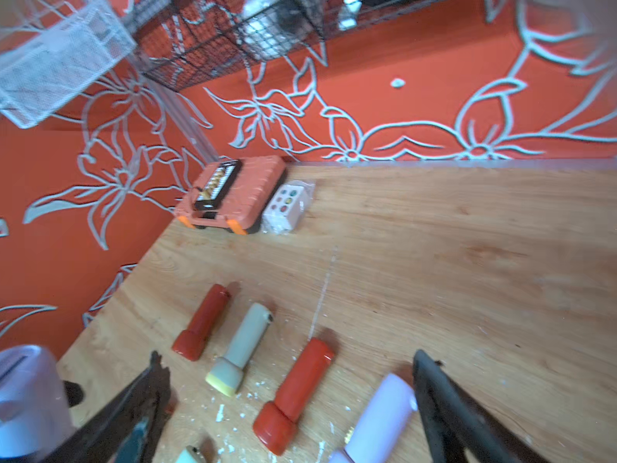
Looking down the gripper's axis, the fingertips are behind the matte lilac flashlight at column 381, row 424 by 8.9 cm.
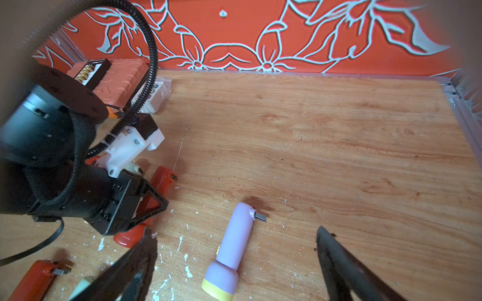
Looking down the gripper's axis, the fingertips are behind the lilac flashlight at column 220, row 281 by 6.3 cm.
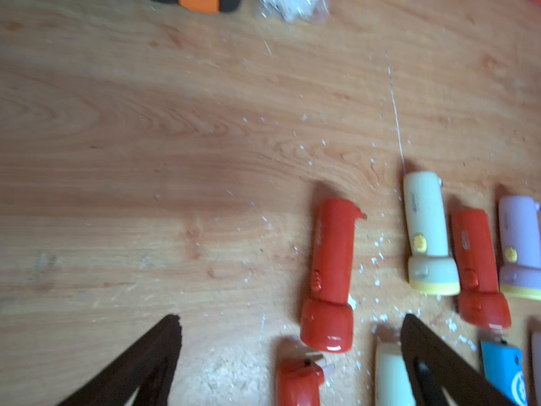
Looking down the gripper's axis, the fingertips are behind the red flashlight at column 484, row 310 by 10.8 cm.
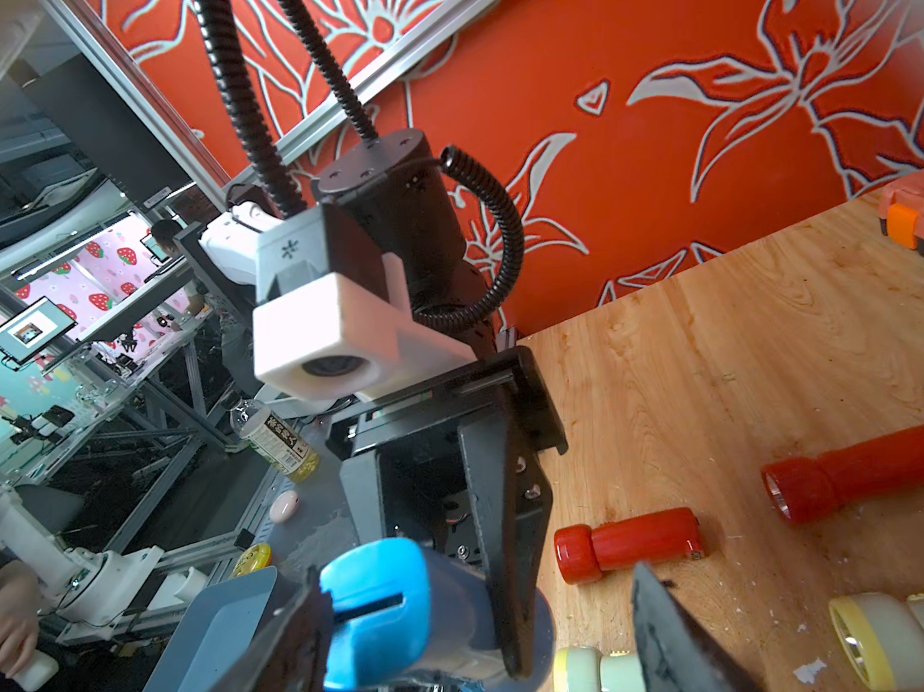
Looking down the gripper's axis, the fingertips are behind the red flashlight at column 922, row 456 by 18.0 cm.
